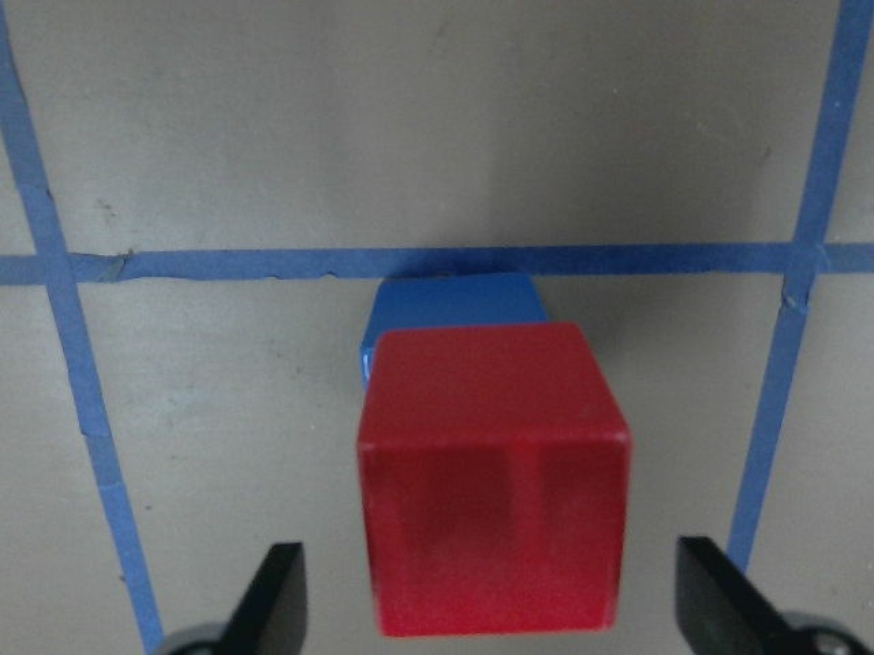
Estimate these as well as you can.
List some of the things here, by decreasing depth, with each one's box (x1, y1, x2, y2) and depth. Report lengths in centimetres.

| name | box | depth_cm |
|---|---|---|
| blue block | [361, 273, 548, 386] | 18.1 |
| red block | [358, 323, 631, 636] | 11.5 |

